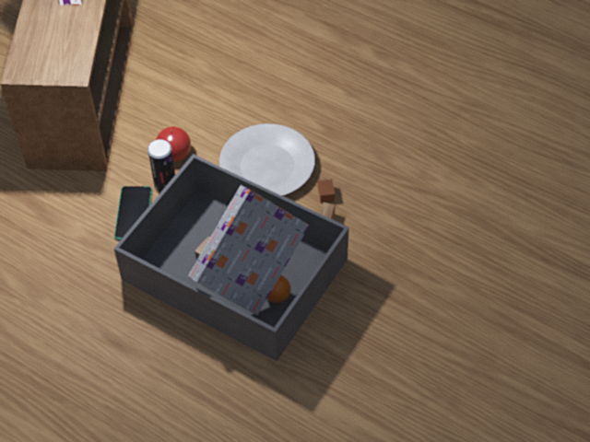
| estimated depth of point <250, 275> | 2.36 m. |
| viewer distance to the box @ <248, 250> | 2.35 m. |
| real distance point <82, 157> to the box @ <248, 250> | 0.54 m. |
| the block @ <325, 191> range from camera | 2.61 m. |
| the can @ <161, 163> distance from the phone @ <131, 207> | 0.14 m. |
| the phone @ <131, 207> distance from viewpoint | 2.61 m. |
